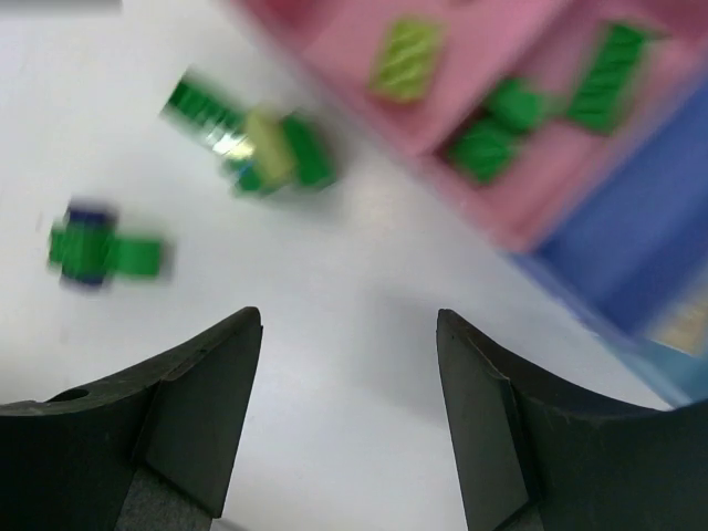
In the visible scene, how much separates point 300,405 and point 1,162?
0.977ft

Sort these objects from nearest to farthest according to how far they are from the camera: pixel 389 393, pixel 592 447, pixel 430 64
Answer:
pixel 592 447, pixel 430 64, pixel 389 393

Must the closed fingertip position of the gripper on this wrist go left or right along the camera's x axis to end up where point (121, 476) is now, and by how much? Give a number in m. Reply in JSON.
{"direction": "left", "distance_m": 0.031}

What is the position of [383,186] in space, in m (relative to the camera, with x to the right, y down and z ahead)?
(0.013, -0.052, 0.296)

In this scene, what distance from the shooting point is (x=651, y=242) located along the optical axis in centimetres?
27.3

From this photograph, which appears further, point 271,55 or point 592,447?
point 271,55

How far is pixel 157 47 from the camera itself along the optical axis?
0.31 metres

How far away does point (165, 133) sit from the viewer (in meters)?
0.31

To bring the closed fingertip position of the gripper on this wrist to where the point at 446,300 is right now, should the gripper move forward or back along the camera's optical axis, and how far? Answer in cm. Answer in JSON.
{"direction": "forward", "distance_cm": 14.8}

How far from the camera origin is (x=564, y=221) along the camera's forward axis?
0.918 ft

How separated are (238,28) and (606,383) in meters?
0.35

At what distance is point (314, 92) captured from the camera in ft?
0.97

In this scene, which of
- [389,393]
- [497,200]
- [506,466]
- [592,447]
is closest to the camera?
[592,447]

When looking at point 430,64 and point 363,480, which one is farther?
point 363,480

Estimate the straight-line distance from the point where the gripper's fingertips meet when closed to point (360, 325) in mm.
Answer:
159

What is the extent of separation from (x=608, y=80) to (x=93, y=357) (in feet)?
1.35

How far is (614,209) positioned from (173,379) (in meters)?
0.28

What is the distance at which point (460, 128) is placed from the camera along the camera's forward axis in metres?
0.27

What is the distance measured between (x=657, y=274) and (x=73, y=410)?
291mm

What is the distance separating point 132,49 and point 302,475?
337mm

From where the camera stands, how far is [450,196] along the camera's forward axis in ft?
0.95

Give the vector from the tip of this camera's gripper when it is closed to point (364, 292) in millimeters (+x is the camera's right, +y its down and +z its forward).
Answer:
(6, 2, 155)

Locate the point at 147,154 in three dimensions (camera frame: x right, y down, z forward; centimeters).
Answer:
(-15.9, -7.9, 31.7)

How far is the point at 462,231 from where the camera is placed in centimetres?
29.2

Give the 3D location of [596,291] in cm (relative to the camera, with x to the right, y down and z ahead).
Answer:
(15.1, 1.9, 28.0)

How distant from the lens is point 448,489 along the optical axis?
0.31 m

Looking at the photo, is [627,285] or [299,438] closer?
[627,285]
